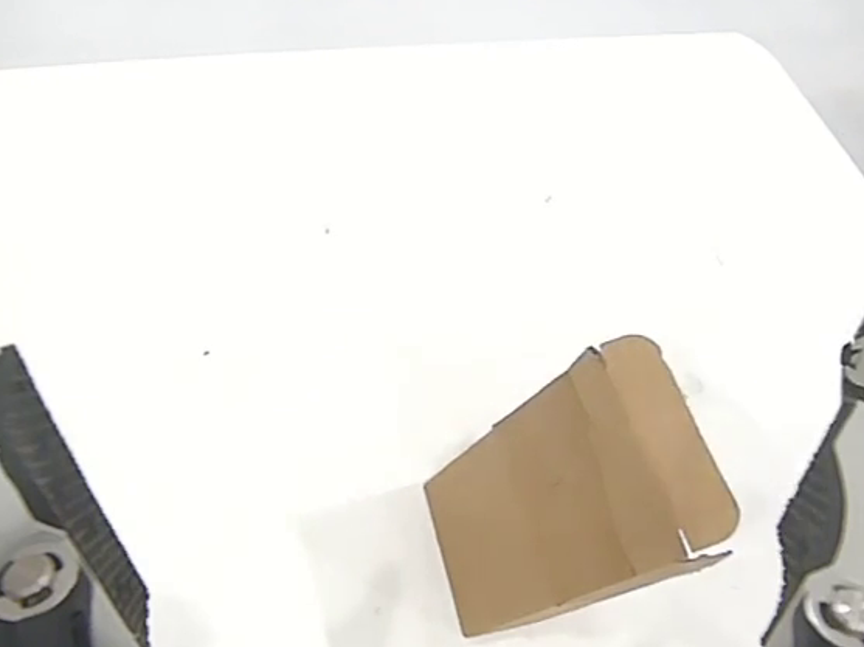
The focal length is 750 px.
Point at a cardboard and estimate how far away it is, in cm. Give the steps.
Position in the image: (599, 492)
Endpoints: (543, 389), (608, 596)
Size in pixels = sqrt((608 - 543)**2 + (596 - 389)**2) = 217 px
Physical size ~ 8.1 cm
Depth = focal length * physical size / size in pixels = 750 * 8.1 / 217 = 28.0 cm
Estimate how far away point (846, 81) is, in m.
2.621
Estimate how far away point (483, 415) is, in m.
0.427
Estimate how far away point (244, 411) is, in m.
0.365
